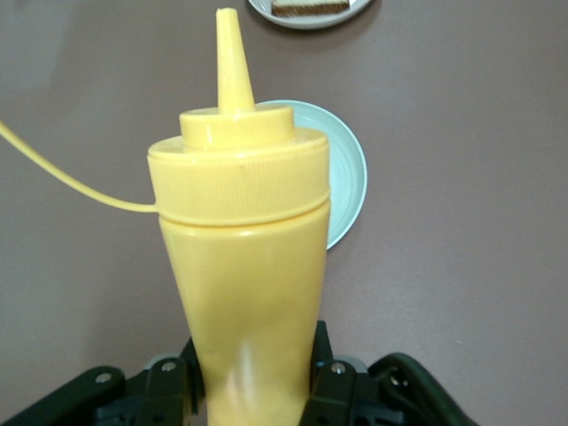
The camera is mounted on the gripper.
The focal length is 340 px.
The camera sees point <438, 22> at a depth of 44.3 centimeters.
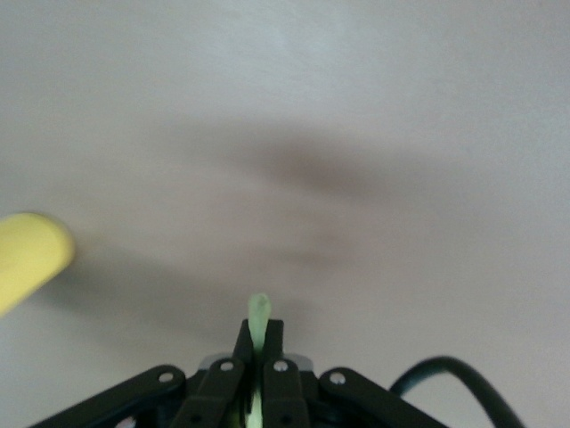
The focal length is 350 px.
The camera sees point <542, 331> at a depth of 32.8 centimeters.
